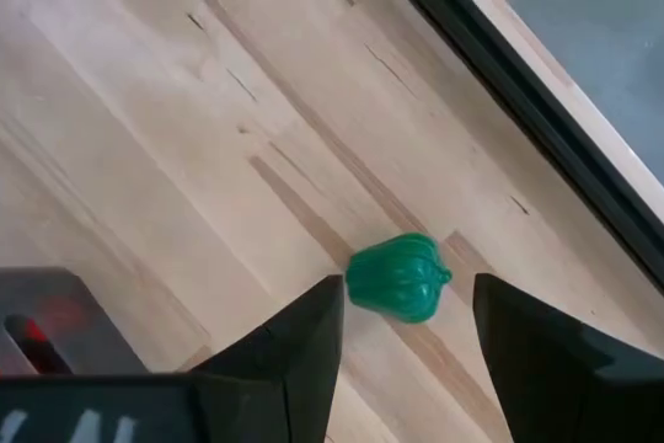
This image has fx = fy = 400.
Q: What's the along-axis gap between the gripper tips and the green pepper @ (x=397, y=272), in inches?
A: 3.6
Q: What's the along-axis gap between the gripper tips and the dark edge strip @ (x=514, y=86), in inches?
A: 5.9
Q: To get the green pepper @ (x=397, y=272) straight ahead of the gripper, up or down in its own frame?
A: down
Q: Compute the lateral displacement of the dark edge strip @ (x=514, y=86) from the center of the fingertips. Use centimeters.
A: right by 6.9
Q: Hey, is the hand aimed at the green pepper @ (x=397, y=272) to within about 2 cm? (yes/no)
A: No.
